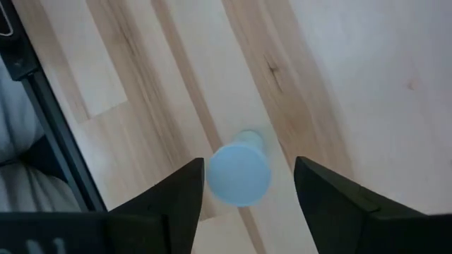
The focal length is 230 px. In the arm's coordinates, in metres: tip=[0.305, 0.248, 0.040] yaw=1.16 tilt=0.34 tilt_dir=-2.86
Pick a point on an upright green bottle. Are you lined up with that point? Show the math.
Upright green bottle: pixel (239, 173)
Where the gripper would land: (249, 167)
Error right in the picture ≈ -0.003 m
Error up in the picture ≈ 0.001 m
Picture right, in the arm's axes = (cos(yaw), sin(yaw)) = (cos(1.16), sin(1.16)) = (0.399, 0.917)
Picture up, in the arm's axes = (-sin(yaw), cos(yaw)) = (-0.917, 0.399)
Move = error right · picture right + error up · picture up = -0.003 · (0.399, 0.917) + 0.001 · (-0.917, 0.399) = (-0.002, -0.002) m
Target = tip + move = (0.305, 0.248) + (-0.002, -0.002) = (0.303, 0.246) m
Distance to move = √((-0.002)² + (-0.002)²) = 0.003 m
Lined up (within 0.02 m)? 0.003 < 0.02, so yes
